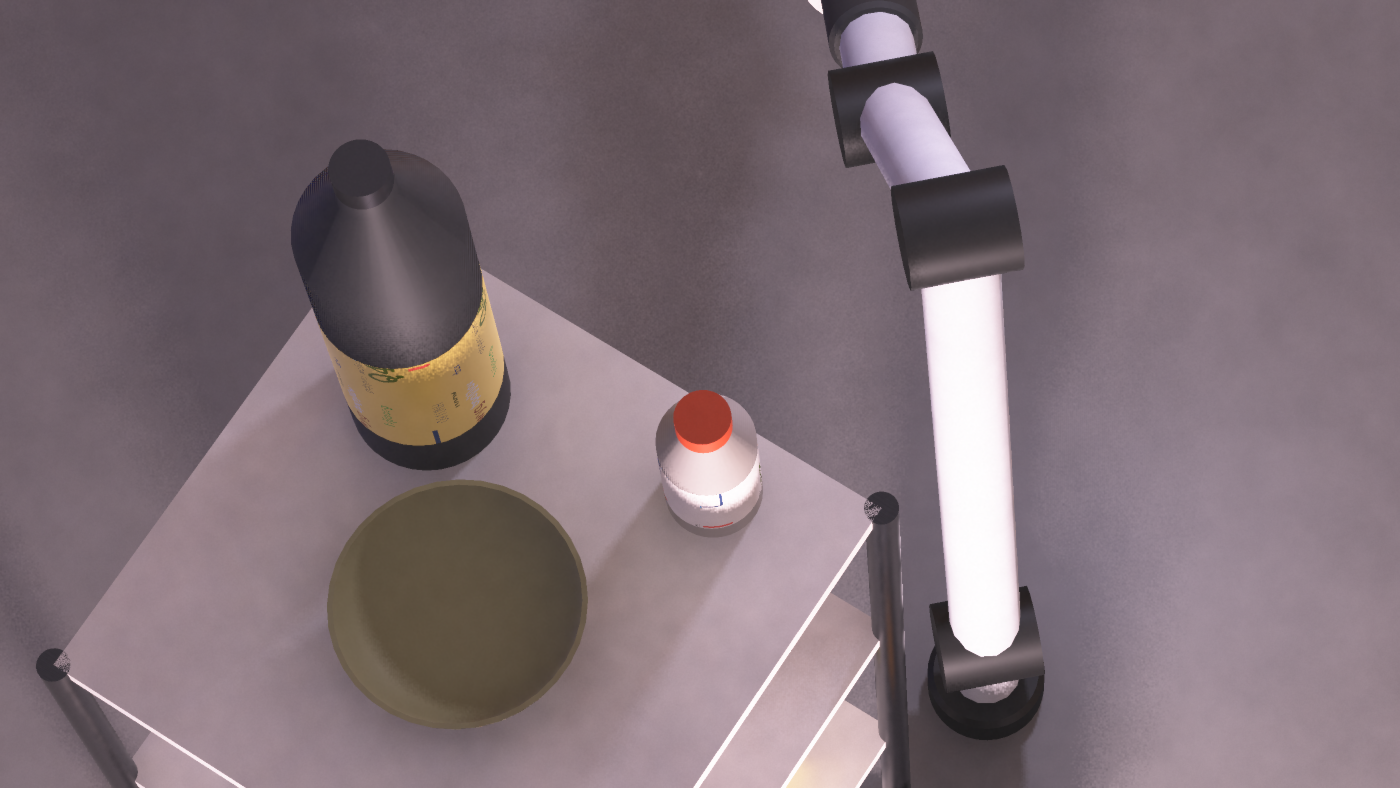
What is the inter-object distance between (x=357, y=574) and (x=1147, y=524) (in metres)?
0.847

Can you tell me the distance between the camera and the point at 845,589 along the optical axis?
311.8cm

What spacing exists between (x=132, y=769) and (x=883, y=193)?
32.45 inches

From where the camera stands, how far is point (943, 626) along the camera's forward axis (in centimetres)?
296.5

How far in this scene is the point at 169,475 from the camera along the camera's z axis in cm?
317.4

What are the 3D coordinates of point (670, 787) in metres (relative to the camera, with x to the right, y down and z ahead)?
(-0.015, 0.206, 2.406)

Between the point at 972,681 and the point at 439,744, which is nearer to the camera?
the point at 439,744

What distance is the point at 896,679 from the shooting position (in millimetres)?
2719

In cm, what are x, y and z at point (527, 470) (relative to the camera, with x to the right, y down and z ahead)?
(-9.3, 4.1, 247.2)

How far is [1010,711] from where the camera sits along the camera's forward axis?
304.6 centimetres

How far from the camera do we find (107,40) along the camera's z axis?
3.293 metres

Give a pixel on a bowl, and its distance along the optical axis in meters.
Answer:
[457,604], 2.443 meters

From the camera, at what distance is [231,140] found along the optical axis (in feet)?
10.696

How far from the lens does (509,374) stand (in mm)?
2492

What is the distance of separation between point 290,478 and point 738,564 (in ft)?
0.813

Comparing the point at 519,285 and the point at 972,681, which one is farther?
the point at 519,285

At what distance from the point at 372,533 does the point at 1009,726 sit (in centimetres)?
74.4

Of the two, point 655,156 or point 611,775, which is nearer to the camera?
point 611,775
